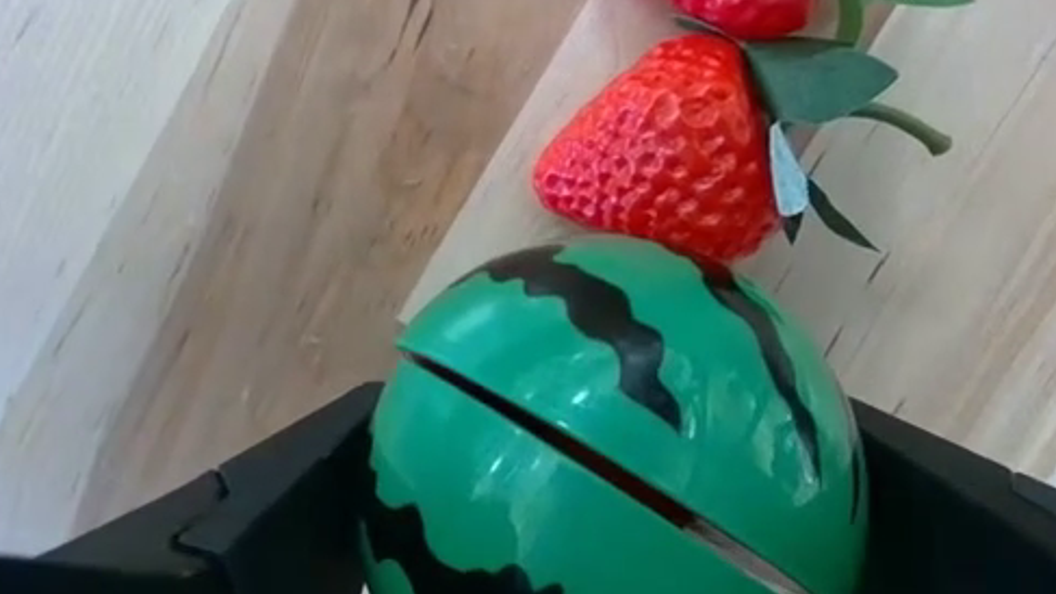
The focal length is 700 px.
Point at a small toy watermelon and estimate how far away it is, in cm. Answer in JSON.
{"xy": [614, 421], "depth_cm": 6.6}
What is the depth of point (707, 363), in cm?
7.0
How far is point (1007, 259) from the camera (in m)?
0.13
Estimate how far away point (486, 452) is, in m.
0.07
